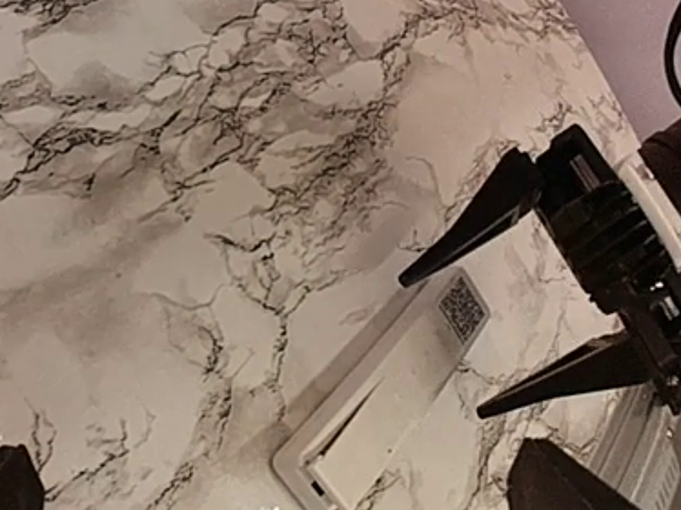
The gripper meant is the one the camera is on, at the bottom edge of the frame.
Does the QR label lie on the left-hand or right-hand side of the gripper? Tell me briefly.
I'm going with right.
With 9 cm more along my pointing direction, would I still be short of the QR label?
yep
